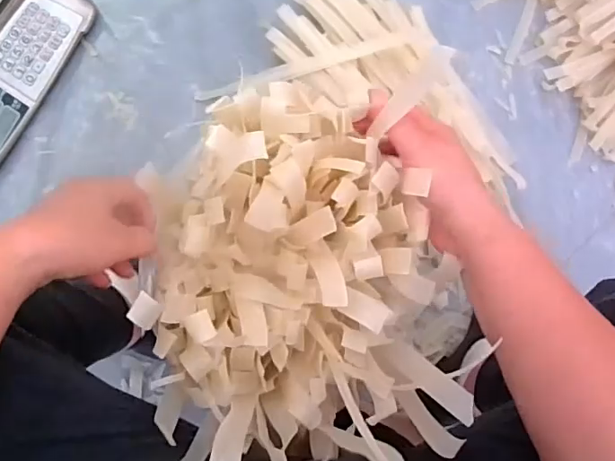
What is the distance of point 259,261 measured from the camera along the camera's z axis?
1.315 ft

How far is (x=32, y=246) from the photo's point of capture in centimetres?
28.0

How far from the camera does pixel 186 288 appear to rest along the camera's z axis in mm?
380

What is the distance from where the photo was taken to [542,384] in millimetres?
304

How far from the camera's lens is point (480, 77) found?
77.2 centimetres

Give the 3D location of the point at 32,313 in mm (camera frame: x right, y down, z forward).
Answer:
(-223, 67, 406)

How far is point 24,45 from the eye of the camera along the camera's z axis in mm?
669

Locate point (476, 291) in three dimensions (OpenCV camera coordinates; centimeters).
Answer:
(11.1, 4.0, 34.9)

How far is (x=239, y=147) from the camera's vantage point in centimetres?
33.7

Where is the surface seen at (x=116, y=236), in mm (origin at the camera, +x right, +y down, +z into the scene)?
(-122, 4, 340)

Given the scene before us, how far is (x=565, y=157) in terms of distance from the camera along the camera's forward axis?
0.760 m

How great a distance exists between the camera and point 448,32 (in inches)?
30.73
